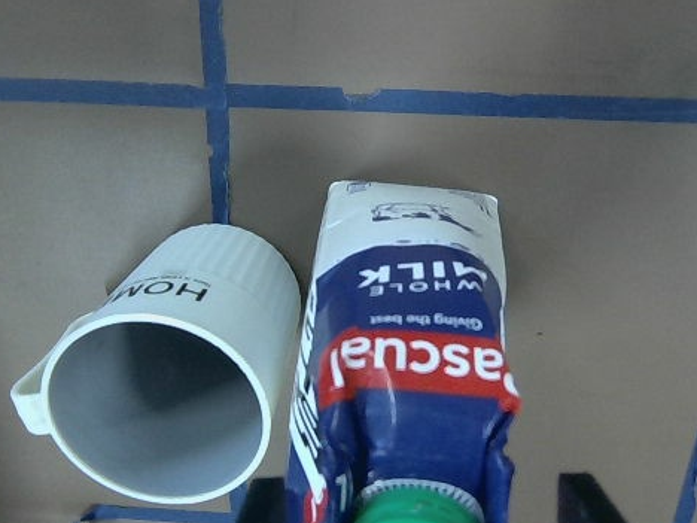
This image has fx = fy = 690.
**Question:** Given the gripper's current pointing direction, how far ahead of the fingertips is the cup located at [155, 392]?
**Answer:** 6 in from the fingertips.

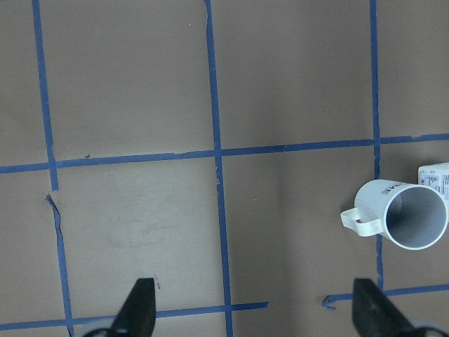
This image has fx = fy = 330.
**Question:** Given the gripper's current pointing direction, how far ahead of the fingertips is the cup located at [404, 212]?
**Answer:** 12 in from the fingertips.

